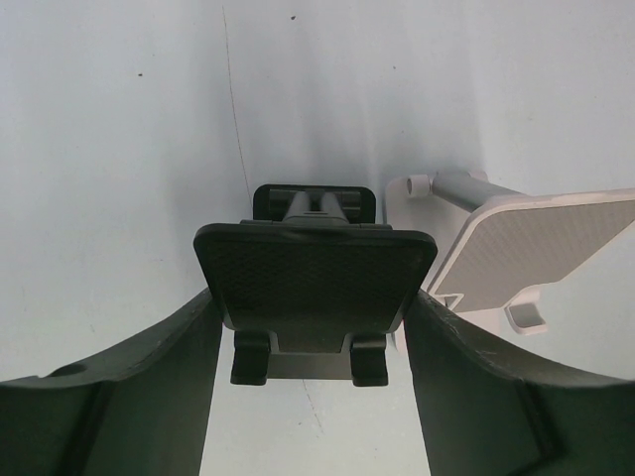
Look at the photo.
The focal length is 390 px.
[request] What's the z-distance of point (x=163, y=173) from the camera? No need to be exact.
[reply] 22cm
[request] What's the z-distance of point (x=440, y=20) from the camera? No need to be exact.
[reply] 23cm
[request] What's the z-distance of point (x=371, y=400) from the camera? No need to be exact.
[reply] 24cm
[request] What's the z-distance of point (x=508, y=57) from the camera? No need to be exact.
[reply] 24cm
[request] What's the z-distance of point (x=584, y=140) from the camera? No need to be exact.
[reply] 24cm
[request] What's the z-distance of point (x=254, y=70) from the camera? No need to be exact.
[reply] 23cm
